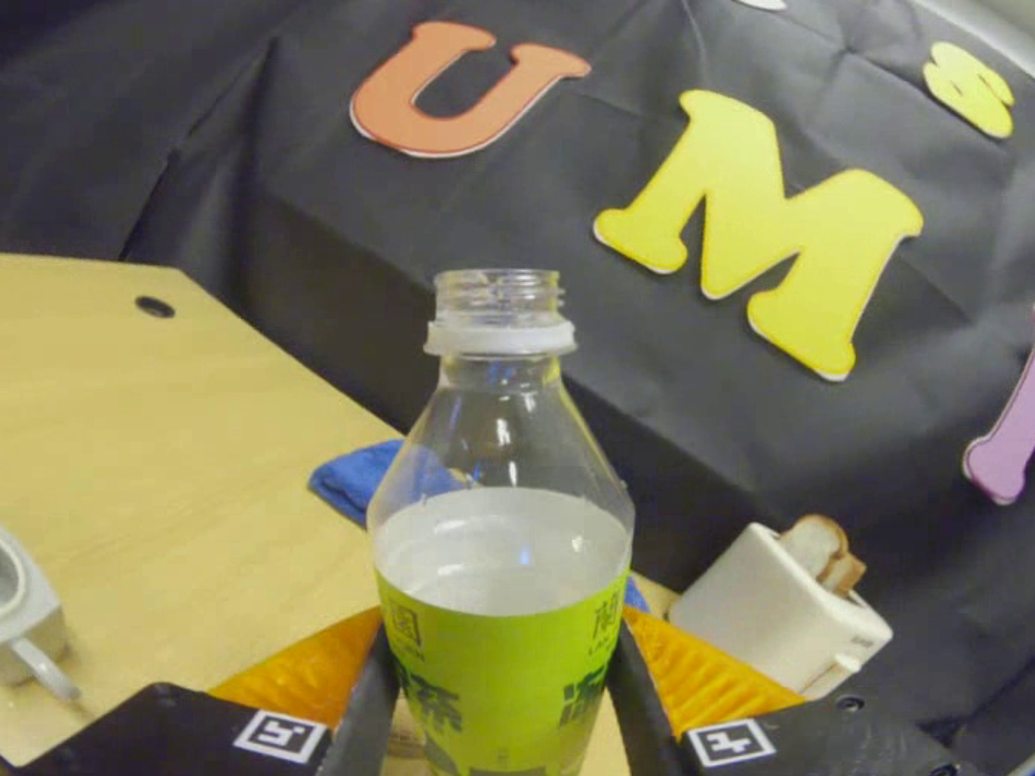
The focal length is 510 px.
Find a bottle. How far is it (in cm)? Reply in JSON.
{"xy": [500, 508], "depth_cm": 9.9}
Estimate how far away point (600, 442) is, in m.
0.570
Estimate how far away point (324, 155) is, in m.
0.580
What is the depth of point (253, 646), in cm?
19.8
